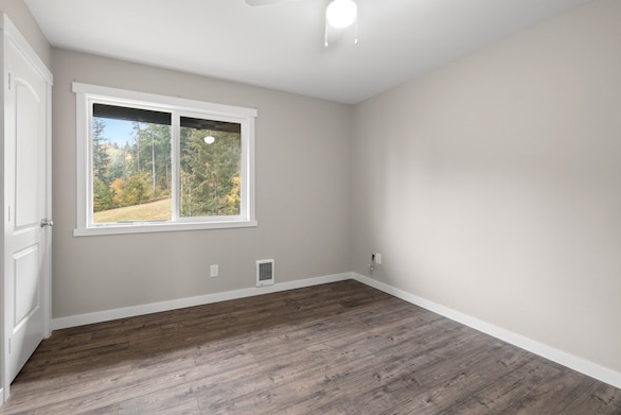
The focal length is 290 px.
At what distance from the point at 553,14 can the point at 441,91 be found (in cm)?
98

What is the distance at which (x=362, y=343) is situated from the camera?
95.7 inches

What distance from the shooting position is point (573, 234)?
208 cm

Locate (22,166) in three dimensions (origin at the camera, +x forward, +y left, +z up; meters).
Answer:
(2.01, 1.95, 0.28)

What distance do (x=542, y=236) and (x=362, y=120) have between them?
8.26 ft

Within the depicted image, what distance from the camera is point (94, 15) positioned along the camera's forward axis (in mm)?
2155

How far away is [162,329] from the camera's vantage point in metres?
2.65

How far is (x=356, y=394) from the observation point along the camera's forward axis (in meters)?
1.80

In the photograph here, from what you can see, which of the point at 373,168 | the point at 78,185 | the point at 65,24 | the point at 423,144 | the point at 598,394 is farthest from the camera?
the point at 373,168

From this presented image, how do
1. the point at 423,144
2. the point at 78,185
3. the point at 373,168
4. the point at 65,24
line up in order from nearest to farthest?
1. the point at 65,24
2. the point at 78,185
3. the point at 423,144
4. the point at 373,168

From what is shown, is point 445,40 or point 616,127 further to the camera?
point 445,40

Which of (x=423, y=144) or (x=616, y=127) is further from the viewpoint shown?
(x=423, y=144)

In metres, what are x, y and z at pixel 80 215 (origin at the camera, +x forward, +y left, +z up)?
(2.68, 2.09, -0.08)

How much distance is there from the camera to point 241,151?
11.7ft

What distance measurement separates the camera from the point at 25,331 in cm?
207

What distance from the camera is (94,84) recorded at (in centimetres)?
273

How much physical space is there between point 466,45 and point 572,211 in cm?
160

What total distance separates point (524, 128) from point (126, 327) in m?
3.80

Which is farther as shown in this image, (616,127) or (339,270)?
(339,270)

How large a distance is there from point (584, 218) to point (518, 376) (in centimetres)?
117

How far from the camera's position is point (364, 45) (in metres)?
2.57

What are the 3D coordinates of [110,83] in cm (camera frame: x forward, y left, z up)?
(280, 188, 117)

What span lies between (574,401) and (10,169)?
3.69 m
